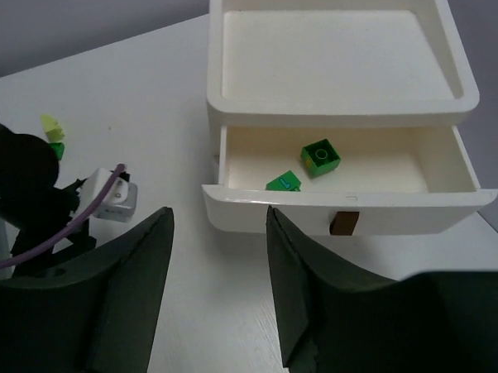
The distance from the fingertips to the dark green lego seen at (320, 157) is ten inches.
The lateral offset of the drawer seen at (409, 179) from the gripper fingertips is eight inches to the right.
Counting only the direction the gripper points, the drawer is ahead of the jaw tips by six inches.
